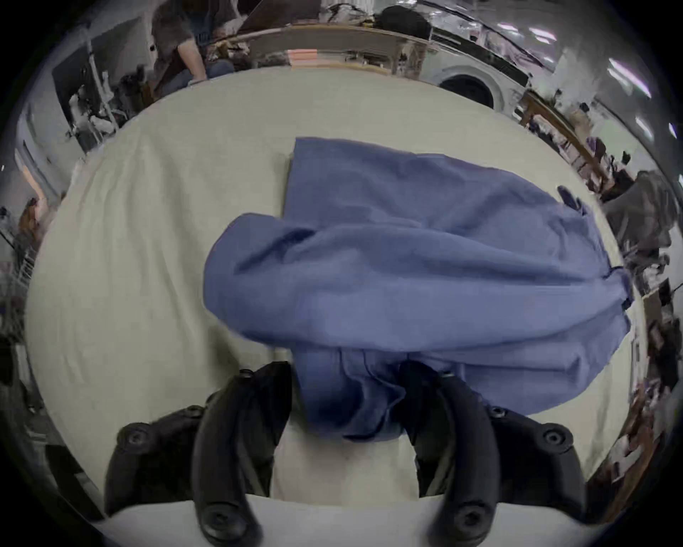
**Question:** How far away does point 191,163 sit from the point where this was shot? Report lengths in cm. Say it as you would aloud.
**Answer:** sixteen centimetres

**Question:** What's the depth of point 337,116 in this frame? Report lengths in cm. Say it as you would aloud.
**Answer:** nineteen centimetres

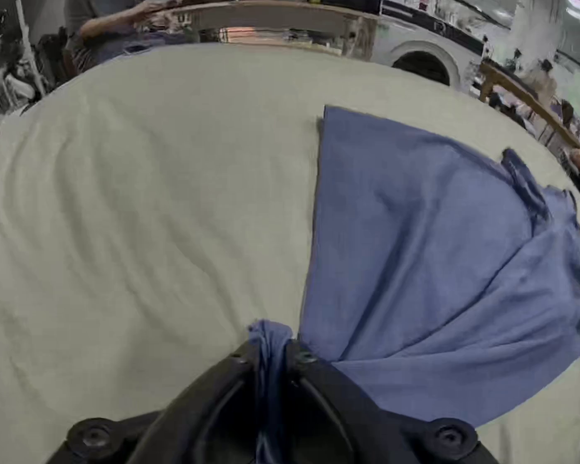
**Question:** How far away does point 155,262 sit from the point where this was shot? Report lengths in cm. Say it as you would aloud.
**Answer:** fourteen centimetres

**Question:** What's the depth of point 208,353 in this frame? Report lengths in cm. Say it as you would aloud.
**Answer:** eleven centimetres

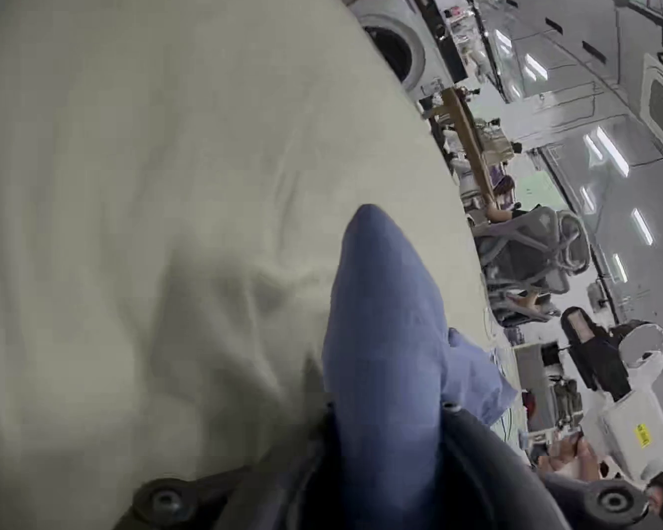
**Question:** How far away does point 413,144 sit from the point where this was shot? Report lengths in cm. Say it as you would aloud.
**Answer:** sixty-one centimetres

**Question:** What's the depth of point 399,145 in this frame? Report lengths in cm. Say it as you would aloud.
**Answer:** forty-seven centimetres

